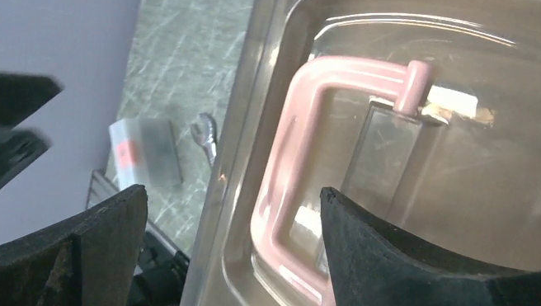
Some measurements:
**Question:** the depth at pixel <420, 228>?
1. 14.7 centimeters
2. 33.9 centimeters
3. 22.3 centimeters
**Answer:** 1

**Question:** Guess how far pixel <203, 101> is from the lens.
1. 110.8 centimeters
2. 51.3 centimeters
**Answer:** 2

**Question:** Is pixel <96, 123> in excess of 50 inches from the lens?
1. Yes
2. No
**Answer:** 2

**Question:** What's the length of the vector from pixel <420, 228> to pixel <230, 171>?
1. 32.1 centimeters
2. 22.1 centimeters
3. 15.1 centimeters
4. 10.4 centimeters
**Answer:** 4

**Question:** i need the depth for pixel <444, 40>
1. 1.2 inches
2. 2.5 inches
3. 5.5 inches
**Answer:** 3

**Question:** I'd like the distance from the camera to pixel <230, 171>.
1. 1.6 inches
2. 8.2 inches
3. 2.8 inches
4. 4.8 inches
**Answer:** 2

